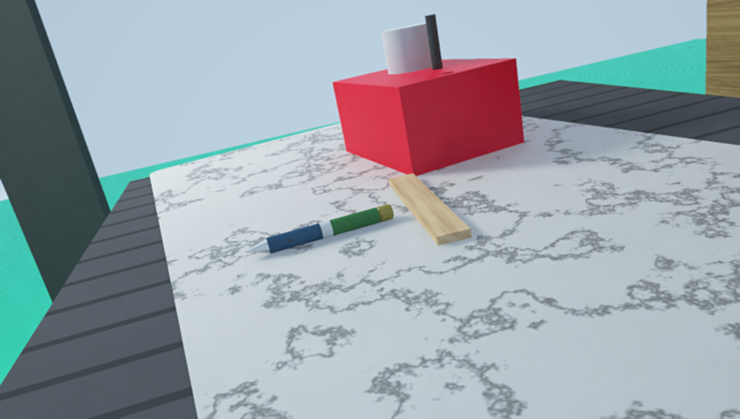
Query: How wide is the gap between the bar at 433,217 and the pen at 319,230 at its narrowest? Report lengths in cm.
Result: 1.1 centimetres
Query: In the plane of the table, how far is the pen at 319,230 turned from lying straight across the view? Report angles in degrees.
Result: 17 deg
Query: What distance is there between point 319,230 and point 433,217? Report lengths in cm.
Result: 6.4 centimetres
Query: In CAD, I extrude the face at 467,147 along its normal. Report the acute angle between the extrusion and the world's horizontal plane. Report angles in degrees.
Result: 0 deg
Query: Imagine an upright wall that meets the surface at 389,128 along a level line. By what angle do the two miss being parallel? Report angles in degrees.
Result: 0 deg
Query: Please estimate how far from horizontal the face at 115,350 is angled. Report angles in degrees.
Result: 0 deg
